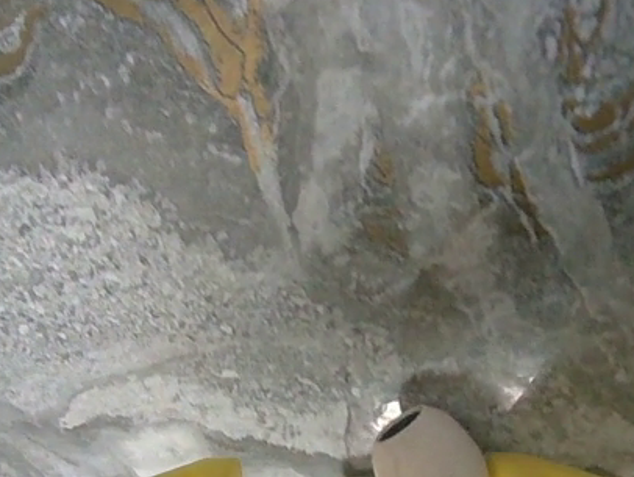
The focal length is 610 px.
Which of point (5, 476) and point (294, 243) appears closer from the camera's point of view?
point (294, 243)

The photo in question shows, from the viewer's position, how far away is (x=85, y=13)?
9.0cm

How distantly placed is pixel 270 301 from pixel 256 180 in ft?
0.064

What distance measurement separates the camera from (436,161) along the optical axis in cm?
7.6

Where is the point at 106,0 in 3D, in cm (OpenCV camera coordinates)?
(-2.9, -3.3, 8.7)

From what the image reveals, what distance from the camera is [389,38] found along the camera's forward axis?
0.238 ft

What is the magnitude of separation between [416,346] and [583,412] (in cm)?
2.5

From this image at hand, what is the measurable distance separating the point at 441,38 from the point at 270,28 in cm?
2.2

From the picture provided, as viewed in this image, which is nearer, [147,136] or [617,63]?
[617,63]

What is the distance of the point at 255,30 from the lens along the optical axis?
0.079 m

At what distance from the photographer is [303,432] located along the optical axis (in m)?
0.104

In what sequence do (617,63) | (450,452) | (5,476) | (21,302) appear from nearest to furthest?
(617,63) → (450,452) → (21,302) → (5,476)

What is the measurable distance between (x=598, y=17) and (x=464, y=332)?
43 millimetres

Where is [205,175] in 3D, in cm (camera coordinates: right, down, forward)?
(-1.6, -0.9, 9.2)

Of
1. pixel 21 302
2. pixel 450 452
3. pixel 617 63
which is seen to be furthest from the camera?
pixel 21 302

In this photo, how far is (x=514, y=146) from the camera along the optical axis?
0.233 ft

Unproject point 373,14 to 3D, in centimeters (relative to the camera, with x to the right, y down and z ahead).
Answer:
(0.7, -2.6, 7.2)

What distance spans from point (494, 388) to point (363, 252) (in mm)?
27

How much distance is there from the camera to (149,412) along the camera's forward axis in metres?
0.120

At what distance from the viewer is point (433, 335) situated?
0.282 ft

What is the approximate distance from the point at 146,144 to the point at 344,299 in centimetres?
3.8

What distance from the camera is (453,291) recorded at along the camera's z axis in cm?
8.2
